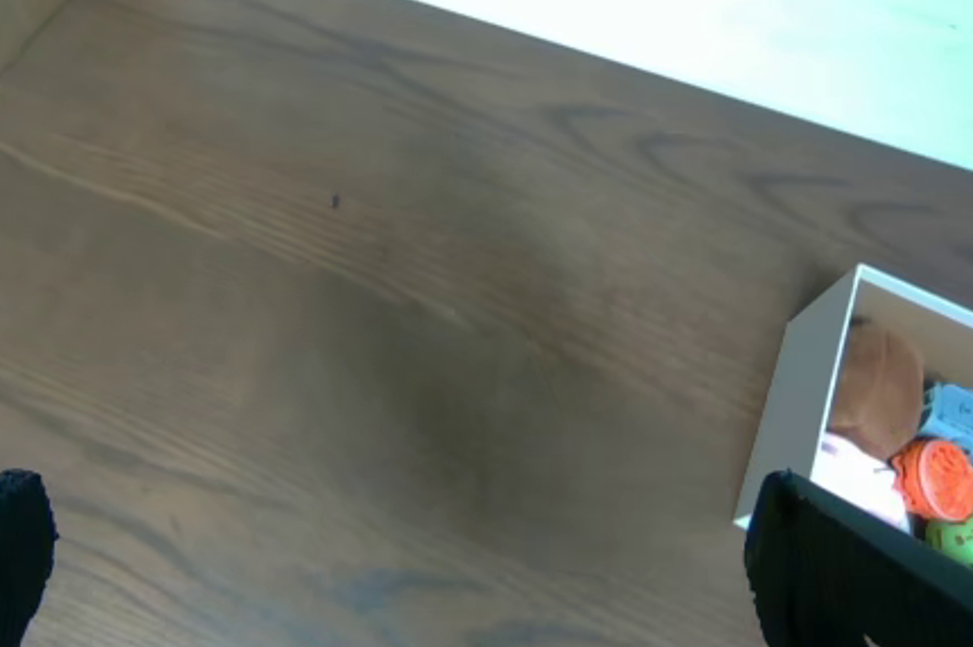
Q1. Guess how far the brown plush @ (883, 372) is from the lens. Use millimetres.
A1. Looks like 501 millimetres.

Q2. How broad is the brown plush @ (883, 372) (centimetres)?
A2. Just about 5.5 centimetres.

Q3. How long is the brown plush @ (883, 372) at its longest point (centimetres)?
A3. 8.6 centimetres.

